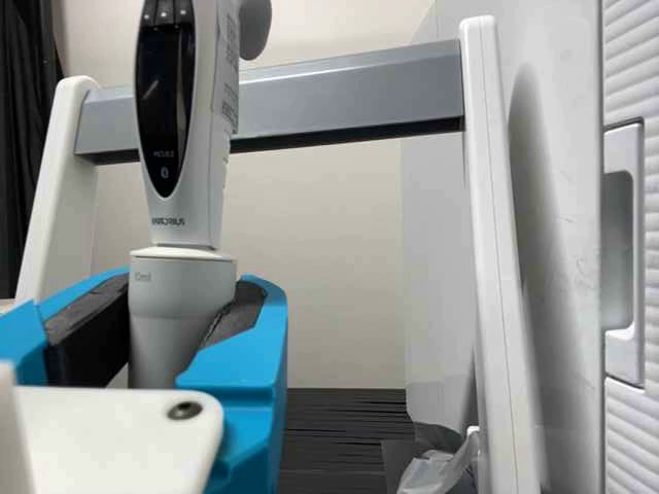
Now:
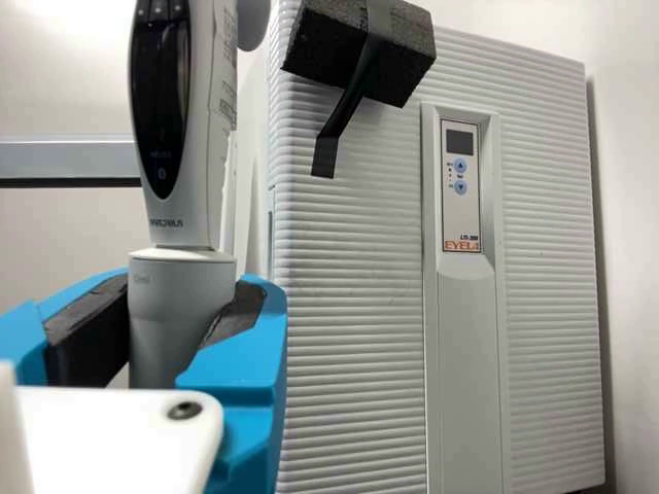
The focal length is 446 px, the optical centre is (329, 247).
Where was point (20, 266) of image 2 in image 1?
hidden
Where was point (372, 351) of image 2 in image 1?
out of view
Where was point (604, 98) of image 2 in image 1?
out of view
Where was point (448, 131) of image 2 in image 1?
out of view
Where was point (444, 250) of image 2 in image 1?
out of view
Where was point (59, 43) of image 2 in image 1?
out of view
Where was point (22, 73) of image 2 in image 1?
hidden
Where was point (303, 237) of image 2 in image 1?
out of view
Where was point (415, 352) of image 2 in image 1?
out of view
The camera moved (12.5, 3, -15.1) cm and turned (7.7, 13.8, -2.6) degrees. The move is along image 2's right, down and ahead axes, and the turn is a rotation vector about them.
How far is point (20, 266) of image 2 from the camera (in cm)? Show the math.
In image 1: hidden, so can't triangulate
Depth ≈ 106.8 cm
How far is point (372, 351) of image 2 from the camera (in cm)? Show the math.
In image 1: out of view, so can't triangulate
Depth ≈ 35.7 cm
